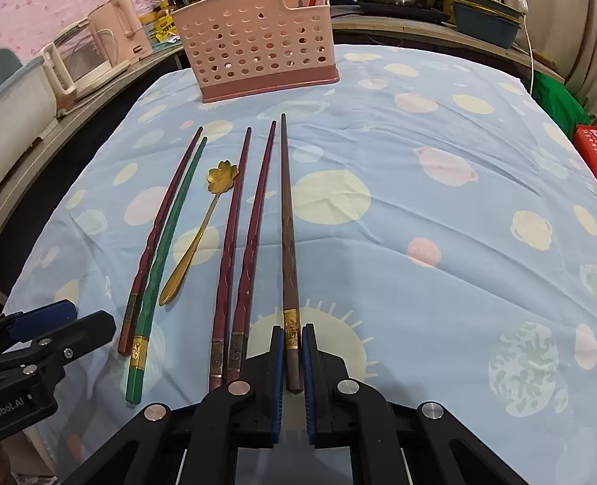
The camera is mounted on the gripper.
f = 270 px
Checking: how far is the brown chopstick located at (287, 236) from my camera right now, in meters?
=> 0.160 meters
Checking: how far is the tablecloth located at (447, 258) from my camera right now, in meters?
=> 0.135 meters
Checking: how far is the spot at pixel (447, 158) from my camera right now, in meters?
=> 0.184 meters
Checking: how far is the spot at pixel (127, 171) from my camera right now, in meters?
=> 0.253 meters
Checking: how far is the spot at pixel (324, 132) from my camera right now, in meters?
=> 0.221 meters
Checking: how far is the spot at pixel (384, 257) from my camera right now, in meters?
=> 0.142 meters
